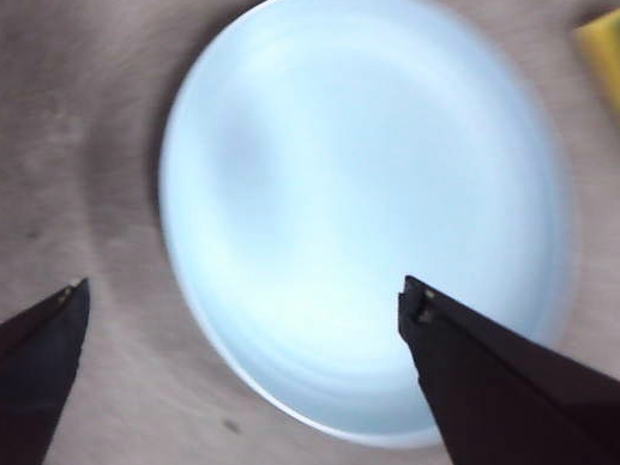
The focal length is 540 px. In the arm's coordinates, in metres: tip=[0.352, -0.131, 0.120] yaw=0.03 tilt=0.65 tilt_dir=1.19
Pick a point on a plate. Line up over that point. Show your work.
Plate: pixel (363, 204)
Spot straight below the gripper: (171, 305)
Error right in the picture: about 0.096 m
Error up in the picture: about 0.049 m
Picture right, in the arm's axes = (cos(yaw), sin(yaw)) = (cos(0.03), sin(0.03)) = (1.000, 0.030)
Picture up, in the arm's axes = (-sin(yaw), cos(yaw)) = (-0.030, 1.000)
Move = error right * picture right + error up * picture up = 0.096 * (1.000, 0.030) + 0.049 * (-0.030, 1.000) = (0.095, 0.052) m
New position = tip + move = (0.352, -0.131) + (0.095, 0.052) = (0.447, -0.079) m
Distance to move = sqrt(0.095^2 + 0.052^2) = 0.108 m
Lined up before moving (within 0.02 m)? 0.108 >= 0.02, so no
